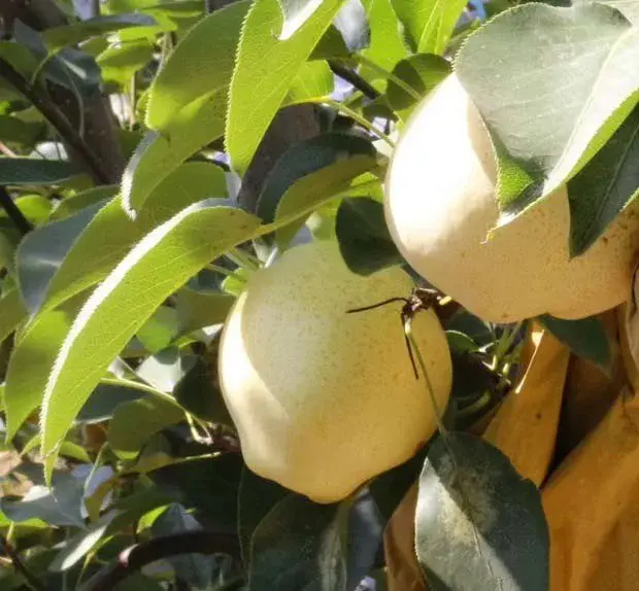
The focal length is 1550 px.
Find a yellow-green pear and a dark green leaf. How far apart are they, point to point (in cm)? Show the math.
Yellow-green pear: pixel (328, 373), depth: about 50.9 cm
Dark green leaf: pixel (172, 147), depth: about 50.6 cm
Offset in the image plane: about 9.0 cm
Depth offset = 50.9 - 50.6 = 0.3 cm
Distance = sqrt(offset in the image plane^2 + depth offset^2) = sqrt(9.0^2 + 0.3^2) = 9.0 cm
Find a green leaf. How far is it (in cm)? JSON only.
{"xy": [133, 303], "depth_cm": 48.0}
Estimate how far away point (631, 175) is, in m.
0.409
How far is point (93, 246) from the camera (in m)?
0.522
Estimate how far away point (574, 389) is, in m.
0.559
